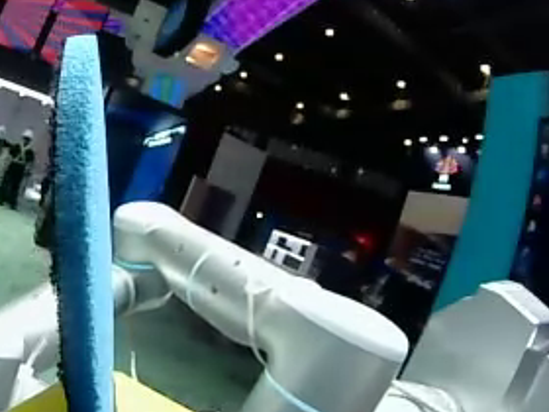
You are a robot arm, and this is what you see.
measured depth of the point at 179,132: 6529 mm
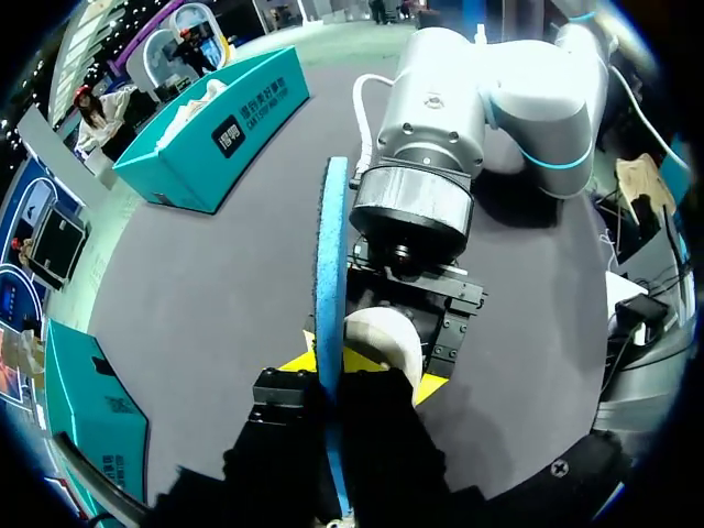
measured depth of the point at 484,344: 191 mm
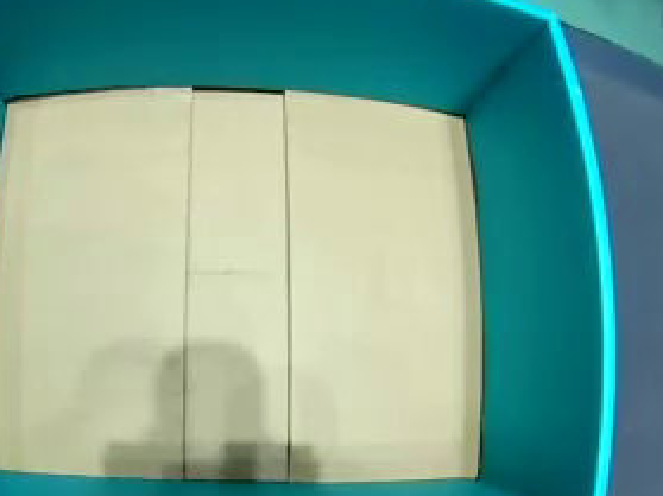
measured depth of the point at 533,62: 292 mm
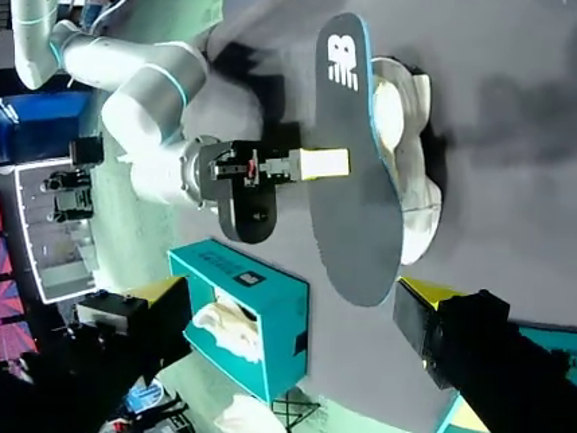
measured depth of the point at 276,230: 622 mm
